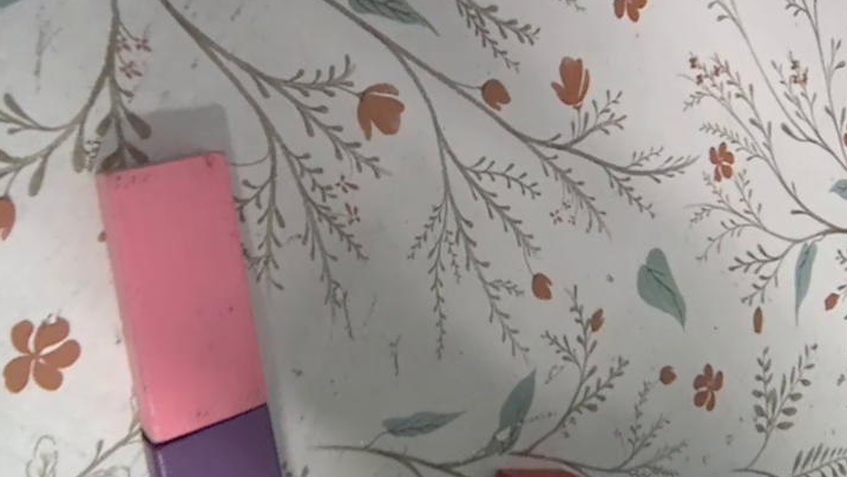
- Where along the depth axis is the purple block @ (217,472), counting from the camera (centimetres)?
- Its depth is about 19.0 cm.
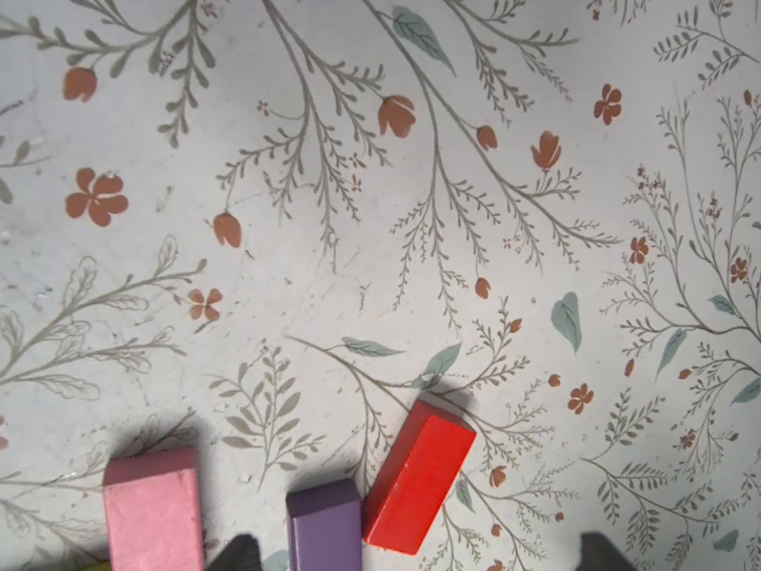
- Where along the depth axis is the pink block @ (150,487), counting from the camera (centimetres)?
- Its depth is about 15.9 cm.
